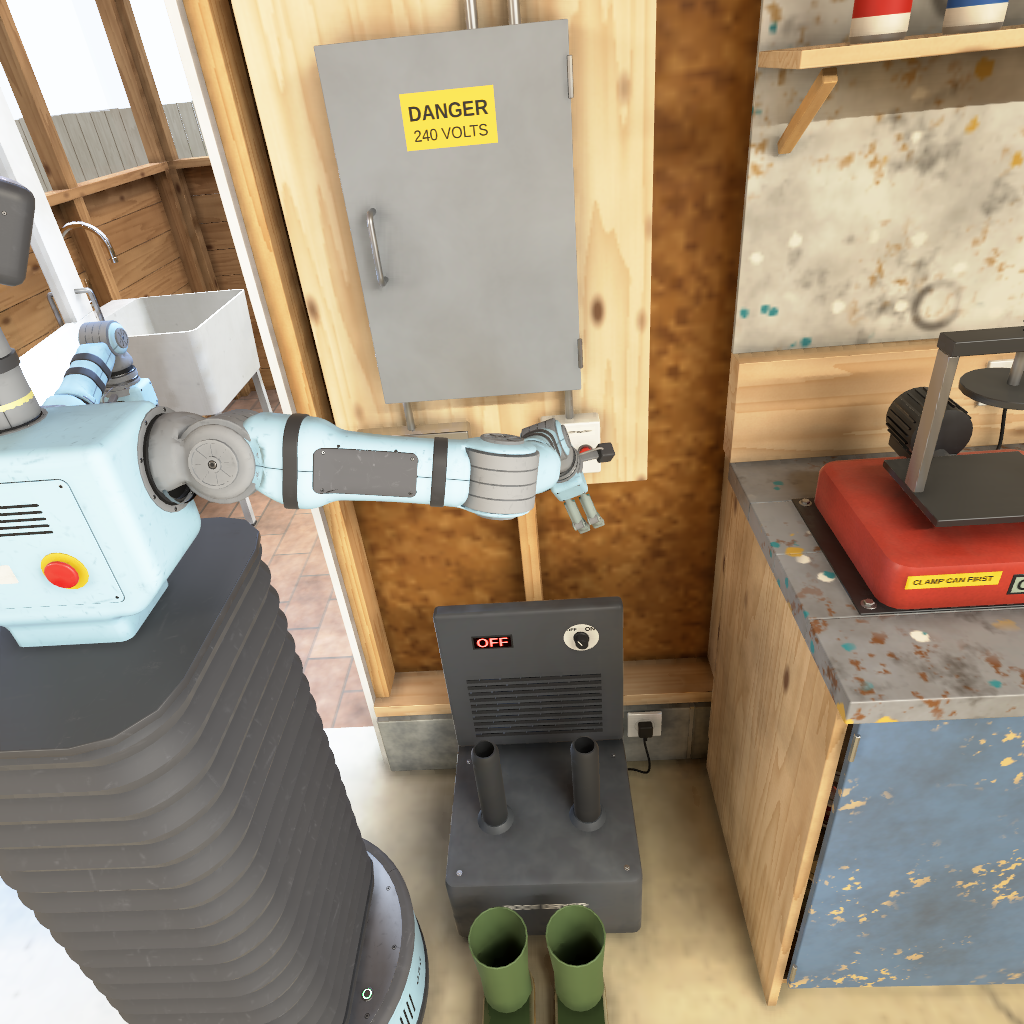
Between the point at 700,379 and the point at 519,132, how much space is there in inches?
24.50

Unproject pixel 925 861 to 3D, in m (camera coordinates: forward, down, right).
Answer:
(1.056, 0.526, 0.623)

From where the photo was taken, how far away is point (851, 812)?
3.261 ft

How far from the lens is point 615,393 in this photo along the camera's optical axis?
1308 mm

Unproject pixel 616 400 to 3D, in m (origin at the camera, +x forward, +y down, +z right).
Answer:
(1.315, -0.209, 0.196)

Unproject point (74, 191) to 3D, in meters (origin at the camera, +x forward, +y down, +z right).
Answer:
(2.839, -1.298, -1.771)

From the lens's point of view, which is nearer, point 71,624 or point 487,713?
point 71,624

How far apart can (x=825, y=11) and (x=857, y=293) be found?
0.423 metres

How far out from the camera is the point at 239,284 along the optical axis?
3.983 meters

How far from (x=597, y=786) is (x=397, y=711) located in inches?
23.00

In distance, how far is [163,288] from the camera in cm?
361.7

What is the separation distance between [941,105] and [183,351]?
7.874 ft

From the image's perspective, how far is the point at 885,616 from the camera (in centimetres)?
95.9

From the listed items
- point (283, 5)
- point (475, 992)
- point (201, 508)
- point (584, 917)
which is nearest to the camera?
point (283, 5)

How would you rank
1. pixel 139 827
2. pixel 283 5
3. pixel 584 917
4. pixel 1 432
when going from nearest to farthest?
pixel 1 432 < pixel 139 827 < pixel 283 5 < pixel 584 917

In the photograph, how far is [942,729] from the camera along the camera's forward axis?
35.30 inches

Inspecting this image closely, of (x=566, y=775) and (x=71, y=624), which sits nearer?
(x=71, y=624)

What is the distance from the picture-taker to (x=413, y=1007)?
4.234ft

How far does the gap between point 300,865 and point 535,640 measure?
0.635m

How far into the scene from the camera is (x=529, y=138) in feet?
3.247

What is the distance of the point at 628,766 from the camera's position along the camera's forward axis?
72.53 inches

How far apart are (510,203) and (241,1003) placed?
120.6 cm
